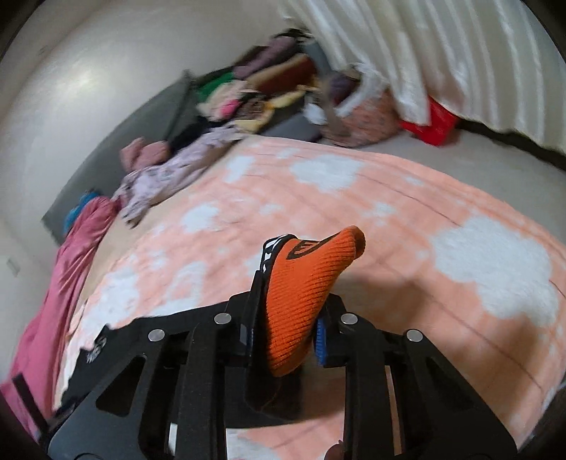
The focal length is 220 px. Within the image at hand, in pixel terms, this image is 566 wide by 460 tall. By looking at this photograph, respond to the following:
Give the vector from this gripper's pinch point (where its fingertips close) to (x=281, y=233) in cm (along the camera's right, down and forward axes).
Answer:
(-0.2, -2.7, 14.1)

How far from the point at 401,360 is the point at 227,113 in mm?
1588

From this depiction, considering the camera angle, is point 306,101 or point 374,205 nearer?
point 374,205

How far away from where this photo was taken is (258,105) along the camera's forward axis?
4.307ft

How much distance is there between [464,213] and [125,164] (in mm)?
1972

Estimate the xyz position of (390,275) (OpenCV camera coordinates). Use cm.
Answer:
(9.1, 4.2, 16.6)

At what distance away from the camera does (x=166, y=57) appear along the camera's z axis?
4.608 feet

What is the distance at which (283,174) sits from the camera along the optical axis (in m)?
0.386

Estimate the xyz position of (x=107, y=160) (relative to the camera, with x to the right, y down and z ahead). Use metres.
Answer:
(-1.591, -0.587, 1.440)

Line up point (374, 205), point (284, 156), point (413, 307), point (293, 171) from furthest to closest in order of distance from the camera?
point (284, 156) > point (293, 171) > point (374, 205) > point (413, 307)

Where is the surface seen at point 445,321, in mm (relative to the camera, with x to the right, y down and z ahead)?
(120, 70, 115)

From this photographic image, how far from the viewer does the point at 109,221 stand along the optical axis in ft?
4.049

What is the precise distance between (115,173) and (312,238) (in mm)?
2038

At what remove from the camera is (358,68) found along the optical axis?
1036 mm

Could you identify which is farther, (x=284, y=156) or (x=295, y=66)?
(x=295, y=66)

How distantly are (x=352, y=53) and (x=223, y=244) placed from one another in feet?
5.156

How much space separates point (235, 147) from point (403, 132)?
1049 mm

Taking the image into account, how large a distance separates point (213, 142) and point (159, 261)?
1.689ft

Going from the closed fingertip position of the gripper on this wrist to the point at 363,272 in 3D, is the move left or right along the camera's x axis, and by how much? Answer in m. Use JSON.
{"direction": "right", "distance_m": 0.070}

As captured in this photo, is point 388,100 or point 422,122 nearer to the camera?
point 422,122

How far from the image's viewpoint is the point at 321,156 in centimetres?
37.1

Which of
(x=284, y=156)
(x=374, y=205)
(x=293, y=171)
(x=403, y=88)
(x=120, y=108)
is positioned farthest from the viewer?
(x=120, y=108)

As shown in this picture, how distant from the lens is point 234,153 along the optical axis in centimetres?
68.6

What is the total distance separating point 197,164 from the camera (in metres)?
0.705

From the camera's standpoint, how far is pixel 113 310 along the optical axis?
355 millimetres

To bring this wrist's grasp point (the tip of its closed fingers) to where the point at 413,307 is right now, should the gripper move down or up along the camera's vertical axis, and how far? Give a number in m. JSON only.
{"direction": "down", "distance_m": 0.027}

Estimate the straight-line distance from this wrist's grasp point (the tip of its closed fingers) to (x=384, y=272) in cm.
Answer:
9.6
